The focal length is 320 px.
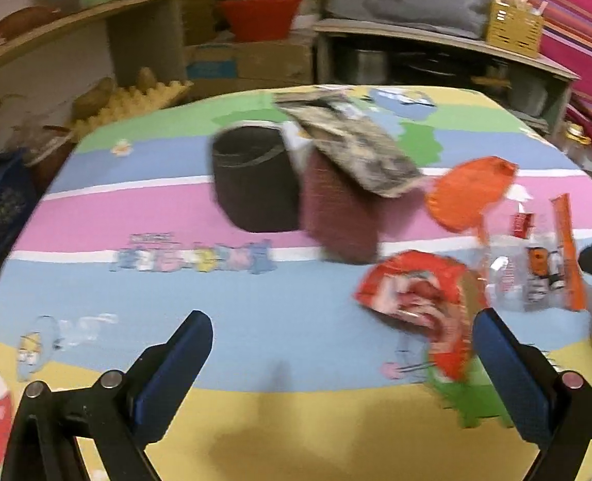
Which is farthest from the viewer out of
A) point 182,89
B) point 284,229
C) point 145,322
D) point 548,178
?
point 182,89

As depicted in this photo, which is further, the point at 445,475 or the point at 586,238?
the point at 586,238

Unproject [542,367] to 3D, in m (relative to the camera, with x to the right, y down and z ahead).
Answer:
(0.066, 0.037, 0.063)

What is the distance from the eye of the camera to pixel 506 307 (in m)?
0.177

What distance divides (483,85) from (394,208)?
0.835 metres

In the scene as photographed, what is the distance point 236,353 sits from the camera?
17.8cm

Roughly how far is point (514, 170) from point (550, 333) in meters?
0.190

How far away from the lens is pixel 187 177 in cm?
31.4

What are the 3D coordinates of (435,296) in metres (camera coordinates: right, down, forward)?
(0.076, 0.032, 0.162)

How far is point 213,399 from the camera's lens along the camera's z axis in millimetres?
158

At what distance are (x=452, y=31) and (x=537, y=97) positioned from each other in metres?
0.330

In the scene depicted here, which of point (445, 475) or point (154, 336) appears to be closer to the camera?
point (445, 475)

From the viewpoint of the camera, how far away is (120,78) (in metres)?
0.767

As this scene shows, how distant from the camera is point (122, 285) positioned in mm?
219

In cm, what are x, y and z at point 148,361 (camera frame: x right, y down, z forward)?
(-4.5, 3.6, 8.3)

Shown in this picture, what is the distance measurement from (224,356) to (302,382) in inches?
1.92

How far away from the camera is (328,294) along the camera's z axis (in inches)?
8.01

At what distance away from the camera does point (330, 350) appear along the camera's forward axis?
17.6 cm

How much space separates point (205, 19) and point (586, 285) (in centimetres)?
107.6

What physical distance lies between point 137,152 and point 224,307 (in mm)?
277

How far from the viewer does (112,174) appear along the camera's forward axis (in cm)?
33.6

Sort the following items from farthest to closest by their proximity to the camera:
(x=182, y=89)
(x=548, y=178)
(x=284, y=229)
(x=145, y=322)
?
(x=182, y=89)
(x=548, y=178)
(x=284, y=229)
(x=145, y=322)

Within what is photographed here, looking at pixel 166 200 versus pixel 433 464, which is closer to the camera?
pixel 433 464
